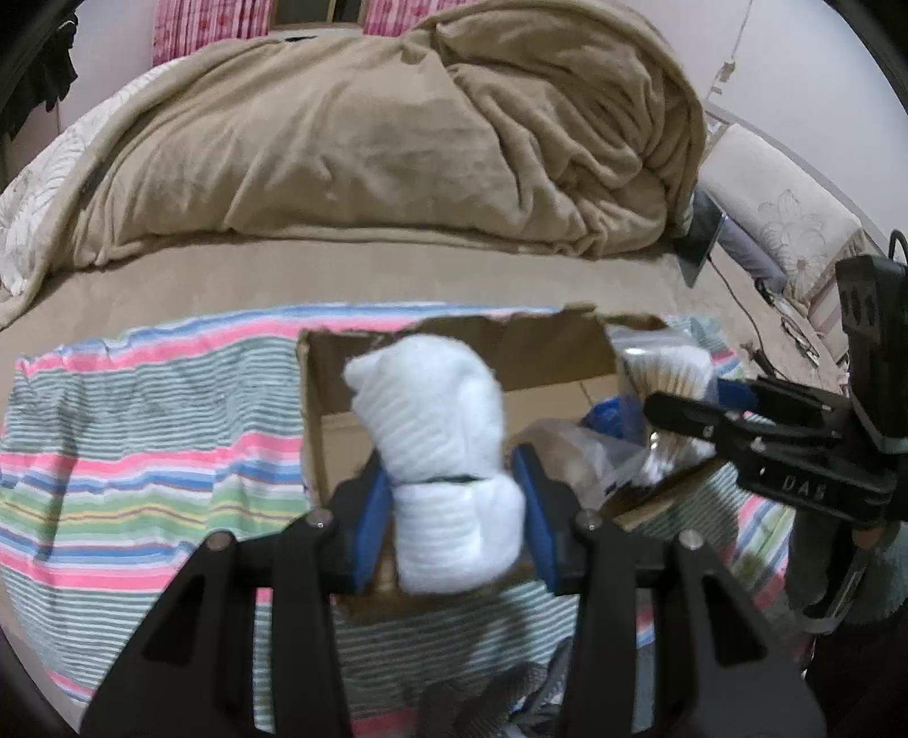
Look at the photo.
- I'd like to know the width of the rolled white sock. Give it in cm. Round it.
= 4
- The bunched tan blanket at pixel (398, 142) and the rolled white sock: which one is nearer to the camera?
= rolled white sock
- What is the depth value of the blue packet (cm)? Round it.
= 21
